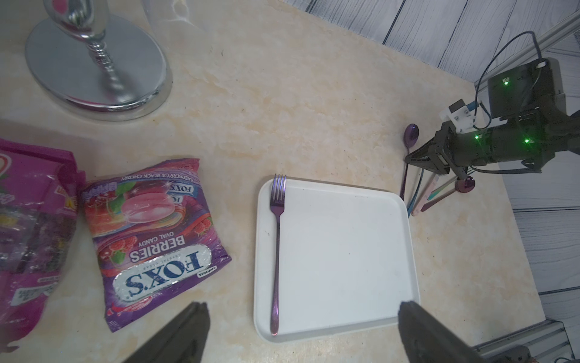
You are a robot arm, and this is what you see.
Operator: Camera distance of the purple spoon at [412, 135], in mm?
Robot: Somewhere near 470 millimetres.
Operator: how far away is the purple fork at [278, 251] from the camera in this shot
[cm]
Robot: Close to 30.0 centimetres.
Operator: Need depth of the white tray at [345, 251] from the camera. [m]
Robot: It's about 0.346 metres away.
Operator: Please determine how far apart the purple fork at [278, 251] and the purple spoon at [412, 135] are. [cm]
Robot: Straight line: 39.7 centimetres.
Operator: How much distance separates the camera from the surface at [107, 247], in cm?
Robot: Around 21.7 centimetres.
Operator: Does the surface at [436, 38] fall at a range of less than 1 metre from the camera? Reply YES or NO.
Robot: YES.
